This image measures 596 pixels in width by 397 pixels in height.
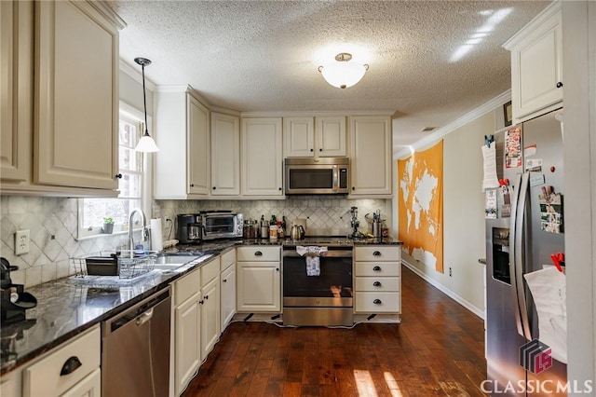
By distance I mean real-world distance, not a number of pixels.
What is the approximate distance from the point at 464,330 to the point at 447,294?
120cm

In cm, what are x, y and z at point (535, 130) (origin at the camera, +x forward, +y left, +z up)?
(161, -127, 36)

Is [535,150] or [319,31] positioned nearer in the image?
[535,150]

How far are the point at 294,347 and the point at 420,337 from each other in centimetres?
123

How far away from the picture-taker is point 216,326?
2.64m

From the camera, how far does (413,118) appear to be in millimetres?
3887

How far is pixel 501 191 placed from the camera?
72.1 inches

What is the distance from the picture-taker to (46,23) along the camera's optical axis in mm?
1268

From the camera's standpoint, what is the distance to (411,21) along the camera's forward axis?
181 cm

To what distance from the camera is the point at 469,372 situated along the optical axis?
2312 mm

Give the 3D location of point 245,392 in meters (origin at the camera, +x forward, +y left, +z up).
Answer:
(2.08, 0.36, -1.34)

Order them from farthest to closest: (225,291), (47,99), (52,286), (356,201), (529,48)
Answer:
(356,201) > (225,291) > (529,48) > (52,286) > (47,99)

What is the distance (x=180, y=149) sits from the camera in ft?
9.33

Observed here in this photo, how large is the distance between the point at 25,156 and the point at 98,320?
701 mm

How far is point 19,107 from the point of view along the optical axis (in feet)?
3.80

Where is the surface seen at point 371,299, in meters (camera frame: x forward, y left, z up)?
(3.22, -0.78, -1.08)

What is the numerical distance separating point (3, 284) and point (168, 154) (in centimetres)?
191

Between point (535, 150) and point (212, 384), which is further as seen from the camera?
point (212, 384)

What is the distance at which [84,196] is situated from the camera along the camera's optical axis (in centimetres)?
154

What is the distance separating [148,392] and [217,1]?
2.08m

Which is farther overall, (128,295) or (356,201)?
(356,201)

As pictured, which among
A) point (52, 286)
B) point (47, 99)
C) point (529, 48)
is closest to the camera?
point (47, 99)

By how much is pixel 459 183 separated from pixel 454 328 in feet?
5.82
